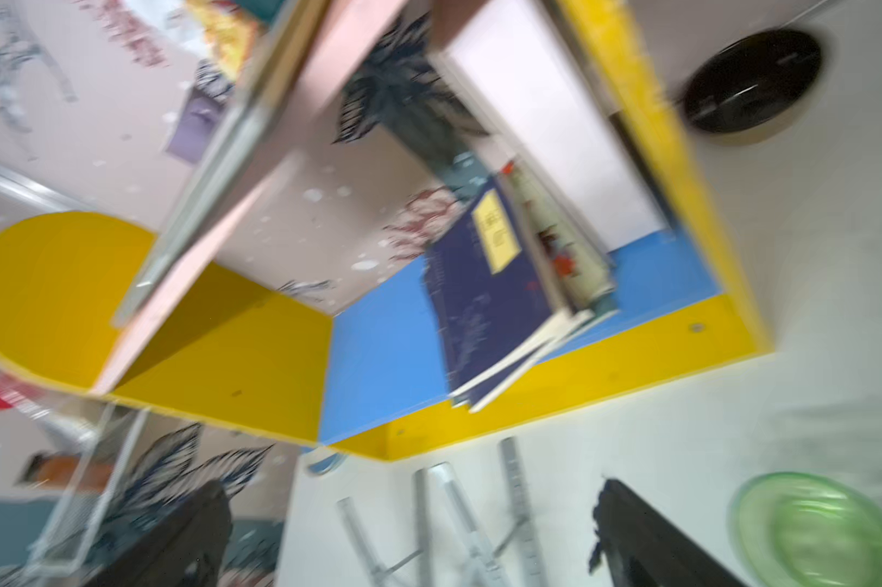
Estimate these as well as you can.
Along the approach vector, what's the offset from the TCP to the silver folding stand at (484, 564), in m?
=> The silver folding stand at (484, 564) is 0.134 m ahead.
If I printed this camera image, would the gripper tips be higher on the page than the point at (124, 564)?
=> Yes.
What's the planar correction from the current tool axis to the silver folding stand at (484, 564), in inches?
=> The alignment correction needed for the silver folding stand at (484, 564) in the tool frame is 2.6 in to the right and 10.7 in down.
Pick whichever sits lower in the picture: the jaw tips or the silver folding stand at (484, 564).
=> The silver folding stand at (484, 564) is lower in the picture.
